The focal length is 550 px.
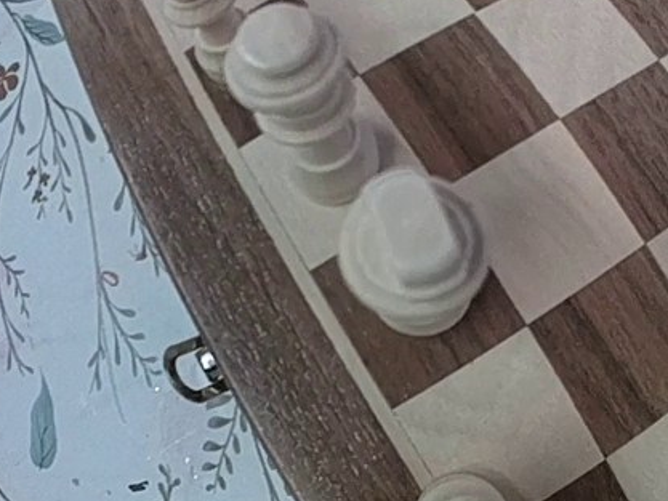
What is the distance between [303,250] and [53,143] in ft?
0.320

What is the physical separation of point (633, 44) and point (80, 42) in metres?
0.135

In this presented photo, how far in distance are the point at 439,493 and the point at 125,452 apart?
0.085 meters

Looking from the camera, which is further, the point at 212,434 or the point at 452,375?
the point at 212,434

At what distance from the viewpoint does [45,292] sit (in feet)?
0.465

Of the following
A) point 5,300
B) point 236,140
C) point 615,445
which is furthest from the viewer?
point 5,300

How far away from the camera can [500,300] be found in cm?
9.8

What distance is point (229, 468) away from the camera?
125 millimetres

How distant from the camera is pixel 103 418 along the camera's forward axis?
132 mm

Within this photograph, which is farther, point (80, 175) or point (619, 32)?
point (80, 175)

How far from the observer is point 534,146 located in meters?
0.102

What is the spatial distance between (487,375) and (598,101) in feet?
0.200

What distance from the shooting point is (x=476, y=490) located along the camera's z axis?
0.086 metres

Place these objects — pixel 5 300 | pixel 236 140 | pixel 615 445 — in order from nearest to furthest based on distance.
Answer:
pixel 615 445 → pixel 236 140 → pixel 5 300

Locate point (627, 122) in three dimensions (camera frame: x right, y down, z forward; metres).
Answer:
(0.060, -0.027, 0.100)

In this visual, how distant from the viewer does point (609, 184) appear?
0.323 ft

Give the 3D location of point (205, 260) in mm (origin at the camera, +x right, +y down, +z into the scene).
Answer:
(-26, 2, 109)

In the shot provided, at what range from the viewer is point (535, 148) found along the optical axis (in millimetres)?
102

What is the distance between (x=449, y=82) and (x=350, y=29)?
0.025 meters

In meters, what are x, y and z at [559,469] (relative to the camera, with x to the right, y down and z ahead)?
(0.042, 0.041, 0.090)

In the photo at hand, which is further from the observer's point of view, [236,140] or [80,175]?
[80,175]

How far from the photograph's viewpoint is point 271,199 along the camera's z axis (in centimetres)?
10.9
